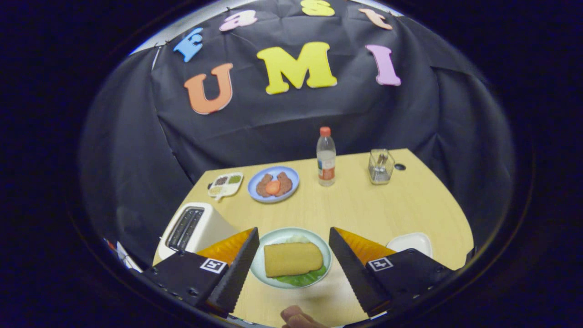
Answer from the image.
- Work out how far the light green plate @ (268, 241) is from the camera's viewpoint.
Options: 0.159 metres | 0.332 metres
- 0.332 metres
- For this image, determine the depth of the small divided dish @ (225, 185).
Options: 0.275 metres | 0.584 metres
- 0.584 metres
- how far away is the table @ (364, 209) from the camera in this shot
Options: 0.398 metres | 0.241 metres
- 0.398 metres
- In the actual world, the spot at pixel (214, 133) is how far from the spot at pixel (319, 93)?
Options: 1.038 metres | 0.625 metres
- 0.625 metres
- depth of the white toaster @ (195, 228)
Options: 0.228 metres | 0.126 metres | 0.069 metres | 0.413 metres
- 0.228 metres
- What's the distance to the blue plate @ (273, 183) from the camera position?
Options: 0.544 metres | 2.120 metres | 0.856 metres | 1.347 metres
- 0.544 metres
